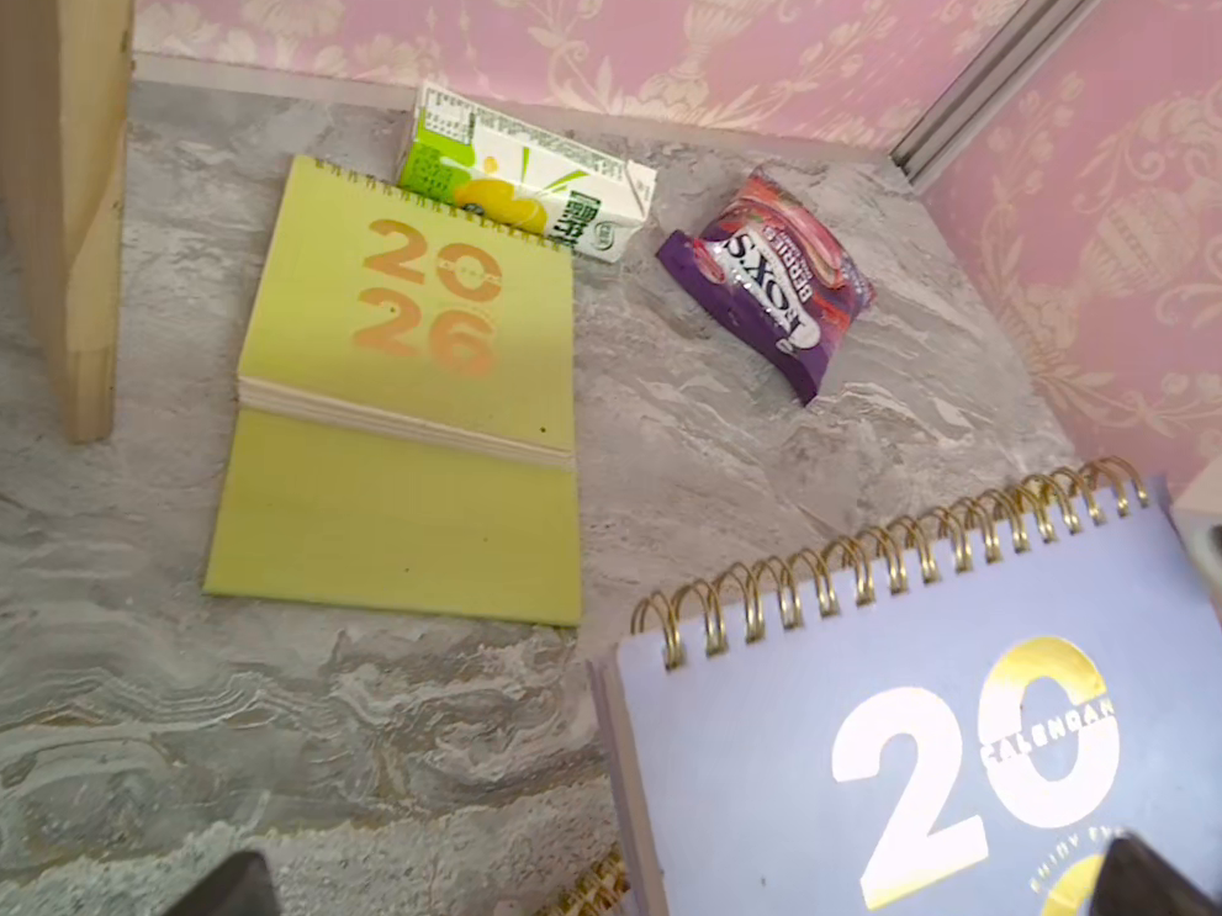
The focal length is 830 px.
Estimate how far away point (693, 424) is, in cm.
47.5
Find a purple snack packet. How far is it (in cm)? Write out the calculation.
Location: (768, 268)
Opposite edges: (714, 220), (840, 340)
Size in the image = sqrt((840 - 714)^2 + (340 - 220)^2) = 174 px
Actual size ≈ 11.1 cm
Depth = focal length * actual size / size in the image = 830 * 11.1 / 174 = 52.9 cm
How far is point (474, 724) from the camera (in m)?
0.333
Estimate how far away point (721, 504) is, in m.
0.455
